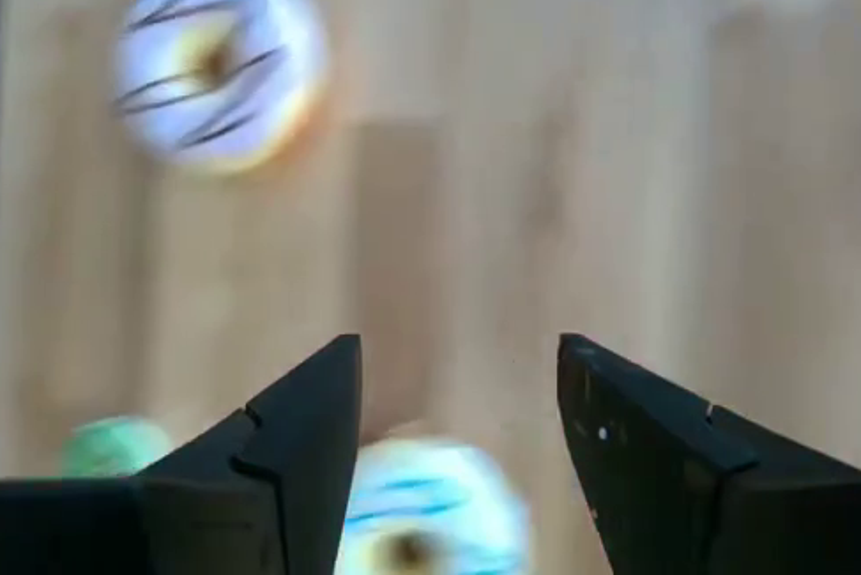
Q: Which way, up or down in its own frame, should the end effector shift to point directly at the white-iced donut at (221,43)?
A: up
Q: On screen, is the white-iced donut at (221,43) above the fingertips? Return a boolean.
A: true
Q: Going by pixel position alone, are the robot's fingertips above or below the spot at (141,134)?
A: below
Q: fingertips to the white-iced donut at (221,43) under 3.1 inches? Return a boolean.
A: false
